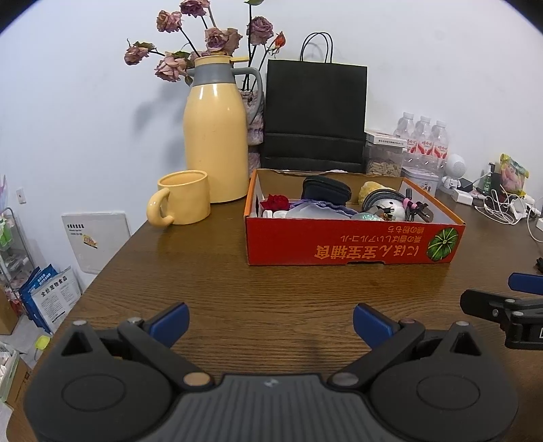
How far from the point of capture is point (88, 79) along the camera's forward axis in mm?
575

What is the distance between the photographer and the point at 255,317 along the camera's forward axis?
0.254m

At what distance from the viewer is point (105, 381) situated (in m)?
0.050

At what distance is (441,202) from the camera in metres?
0.585

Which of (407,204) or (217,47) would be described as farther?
(217,47)

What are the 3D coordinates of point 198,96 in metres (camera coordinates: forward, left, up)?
(0.411, 0.143, 0.289)

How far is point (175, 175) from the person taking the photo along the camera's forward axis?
45.7 centimetres

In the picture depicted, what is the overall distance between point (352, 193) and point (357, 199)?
1.8cm

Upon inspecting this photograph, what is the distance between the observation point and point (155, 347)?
73 mm

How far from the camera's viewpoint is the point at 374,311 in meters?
0.123

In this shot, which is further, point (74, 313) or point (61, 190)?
point (61, 190)

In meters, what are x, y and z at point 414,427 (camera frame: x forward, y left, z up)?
(0.038, -0.031, -0.040)

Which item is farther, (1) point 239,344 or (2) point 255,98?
(2) point 255,98

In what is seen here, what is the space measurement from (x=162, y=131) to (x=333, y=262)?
68.7cm

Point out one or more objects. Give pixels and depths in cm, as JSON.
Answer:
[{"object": "brown wooden table", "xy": [237, 299], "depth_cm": 27.7}, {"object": "black paper bag", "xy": [315, 115], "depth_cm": 55.7}, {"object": "orange cardboard box", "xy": [353, 244], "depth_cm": 30.9}, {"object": "yellow thermos jug", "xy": [215, 136], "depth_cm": 44.3}, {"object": "yellow mug", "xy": [183, 199], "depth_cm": 40.6}, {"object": "black pouch", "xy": [325, 192], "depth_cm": 34.6}]

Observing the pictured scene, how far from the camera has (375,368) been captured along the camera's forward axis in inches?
2.51

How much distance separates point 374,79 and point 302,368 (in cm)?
74.4

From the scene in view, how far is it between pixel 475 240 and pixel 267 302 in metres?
0.454
